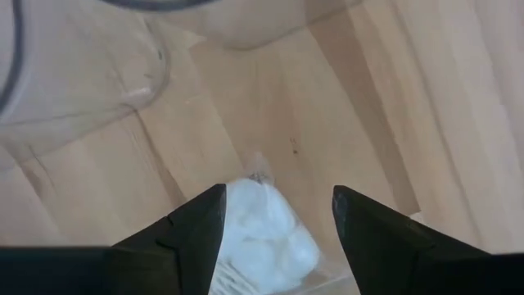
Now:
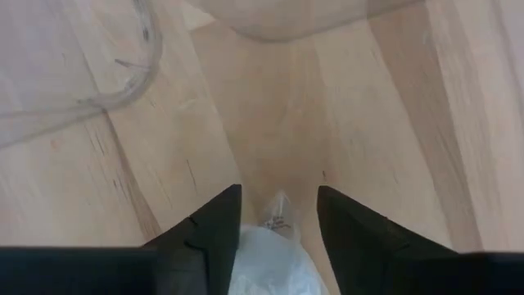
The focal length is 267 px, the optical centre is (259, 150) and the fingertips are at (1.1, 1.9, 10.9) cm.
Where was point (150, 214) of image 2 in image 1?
[174, 183]
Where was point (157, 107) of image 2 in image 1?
[171, 104]
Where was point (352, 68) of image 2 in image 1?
[302, 62]
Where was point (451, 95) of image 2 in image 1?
[376, 78]
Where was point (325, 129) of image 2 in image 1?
[289, 109]
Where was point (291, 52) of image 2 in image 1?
[259, 55]
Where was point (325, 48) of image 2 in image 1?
[283, 50]
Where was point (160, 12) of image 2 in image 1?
[166, 39]
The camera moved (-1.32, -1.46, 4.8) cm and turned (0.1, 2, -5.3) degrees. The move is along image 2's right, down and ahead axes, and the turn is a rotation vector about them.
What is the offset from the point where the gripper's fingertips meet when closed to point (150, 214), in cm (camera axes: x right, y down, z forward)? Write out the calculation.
Match in image 1: (174, 183)
Lens distortion: small
Without the rotation = (174, 183) rotated by (-0.1, -2, 5.3) degrees = (161, 175)
Disparity in y = 175 - 214 = -39 px
Pixels from centre = 175 - 150 = 25 px
Depth = (focal length × move down - pixels from centre × move ahead) / disparity = (267 × (-1.46) - 25 × 4.8) / (-39) = (-389.82 - 120) / (-39) = -509.82 / (-39) = 13.1 cm
Right of the camera = (x - centre x) × depth / focal length = (150 - 259) × 13.1 / 267 = -5.3 cm
Down from the camera = (y - centre y) × depth / focal length = (214 - 150) × 13.1 / 267 = 3.1 cm
Offset = (right, down, depth) - fingertips = (-5.3, 3.1, 13.1) - (1.1, 1.9, 10.9) = (-6.4, 1.2, 2.2) cm
Is that point where the fingertips would close? no
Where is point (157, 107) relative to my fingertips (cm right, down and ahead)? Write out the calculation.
Match in image 1: (171, 104)
Lens distortion: small, but the point shifts too little to triangulate reliably
Depth ≈ 11.5 cm
Right of the camera = (x - centre x) × depth / focal length = (157 - 259) × 11.5 / 267 = -4.4 cm
Down from the camera = (y - centre y) × depth / focal length = (107 - 150) × 11.5 / 267 = -1.9 cm
Offset = (right, down, depth) - fingertips = (-4.4, -1.9, 11.5) - (1.1, 1.9, 10.9) = (-5.5, -3.8, 0.6) cm
Is that point where the fingertips would close? no
